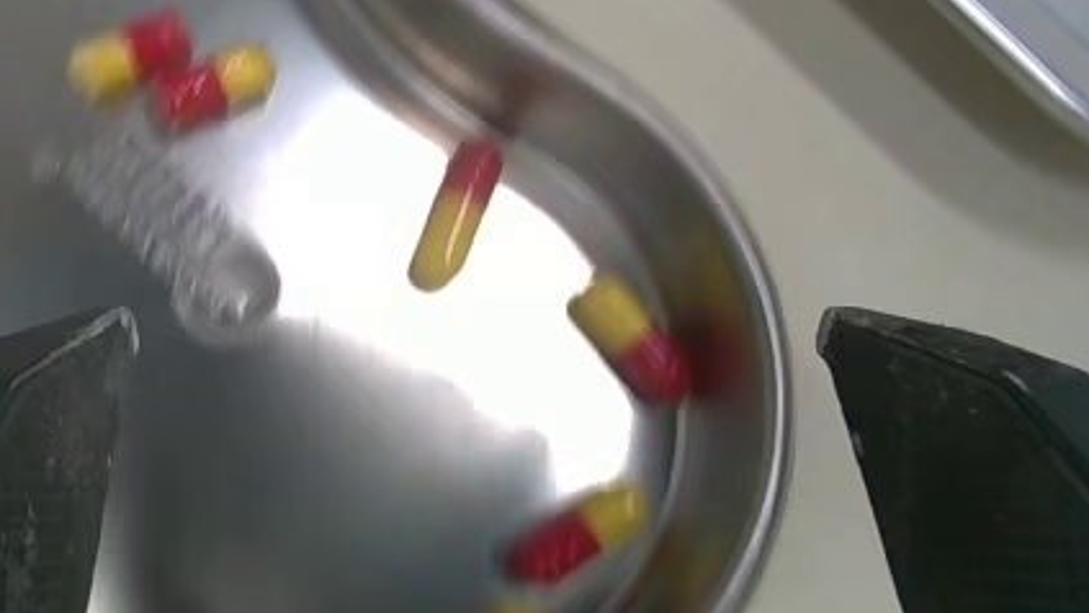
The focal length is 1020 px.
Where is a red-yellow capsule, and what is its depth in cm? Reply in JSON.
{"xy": [474, 168], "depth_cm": 15.3}
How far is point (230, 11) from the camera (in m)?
0.158
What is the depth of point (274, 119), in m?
0.154
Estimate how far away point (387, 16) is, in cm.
15.6
